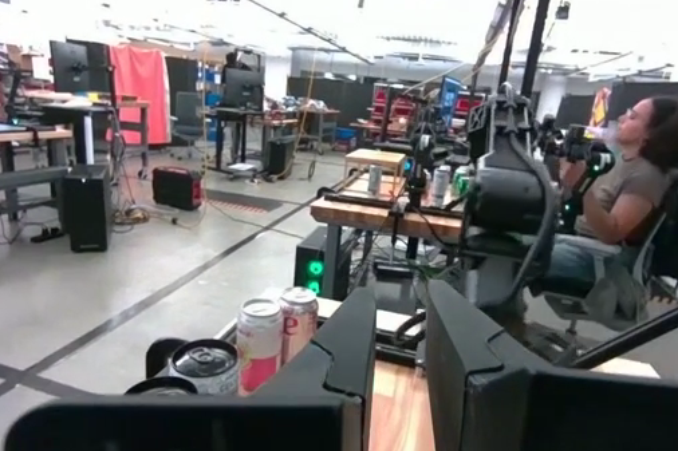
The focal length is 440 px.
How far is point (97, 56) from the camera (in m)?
3.859
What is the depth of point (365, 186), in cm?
212.2
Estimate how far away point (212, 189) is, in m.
5.221
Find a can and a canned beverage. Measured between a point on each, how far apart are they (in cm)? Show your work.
Can: at (300, 307), depth ≈ 65.4 cm
Canned beverage: at (204, 362), depth ≈ 35.9 cm
Offset in the image plane ≈ 5.2 cm
Depth offset = 65.4 - 35.9 = 29.5 cm
Total distance = √(offset in the image plane² + depth offset²) = √(5.2² + 29.5²) = 30.0 cm
